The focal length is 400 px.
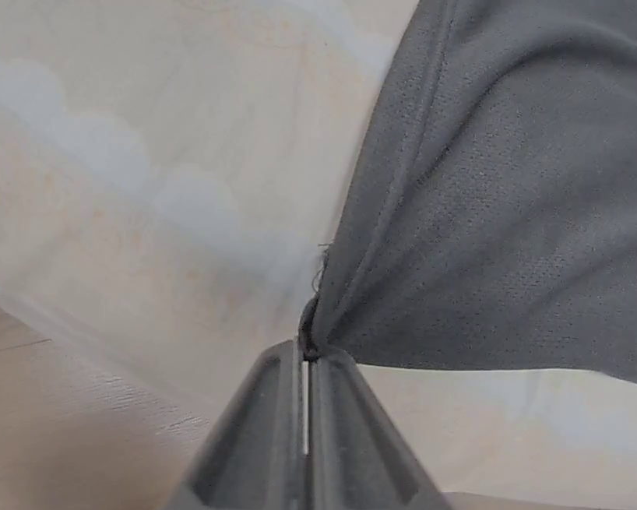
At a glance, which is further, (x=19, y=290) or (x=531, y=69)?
(x=531, y=69)

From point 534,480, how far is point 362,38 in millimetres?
183

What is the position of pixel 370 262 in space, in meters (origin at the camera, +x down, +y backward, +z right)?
(0.002, -0.117, 0.015)

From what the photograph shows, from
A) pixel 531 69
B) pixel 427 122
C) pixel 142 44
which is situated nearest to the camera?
pixel 142 44

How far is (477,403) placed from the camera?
0.13 meters

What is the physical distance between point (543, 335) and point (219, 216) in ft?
0.39

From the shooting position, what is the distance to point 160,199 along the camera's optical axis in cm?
10.0

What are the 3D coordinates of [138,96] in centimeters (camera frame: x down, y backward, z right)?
(-4.1, -9.9, -5.0)

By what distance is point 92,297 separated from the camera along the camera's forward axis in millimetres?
104

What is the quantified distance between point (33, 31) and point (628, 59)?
0.27 meters

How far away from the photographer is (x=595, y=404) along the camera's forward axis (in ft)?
0.45

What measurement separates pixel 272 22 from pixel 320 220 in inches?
2.59

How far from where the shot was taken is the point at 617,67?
0.17 meters

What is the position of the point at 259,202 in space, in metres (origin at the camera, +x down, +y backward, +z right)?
(-0.014, -0.107, -0.016)

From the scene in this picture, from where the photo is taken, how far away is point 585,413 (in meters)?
0.14

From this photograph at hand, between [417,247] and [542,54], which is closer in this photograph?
[417,247]

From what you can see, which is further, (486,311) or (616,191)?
(616,191)

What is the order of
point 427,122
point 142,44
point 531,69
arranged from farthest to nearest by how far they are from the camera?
point 531,69 → point 427,122 → point 142,44

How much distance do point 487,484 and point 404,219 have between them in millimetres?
113

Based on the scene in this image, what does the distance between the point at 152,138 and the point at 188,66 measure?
25 millimetres

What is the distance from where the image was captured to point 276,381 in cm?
8.3

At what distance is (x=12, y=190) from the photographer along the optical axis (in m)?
0.09

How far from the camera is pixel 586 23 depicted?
0.16 metres
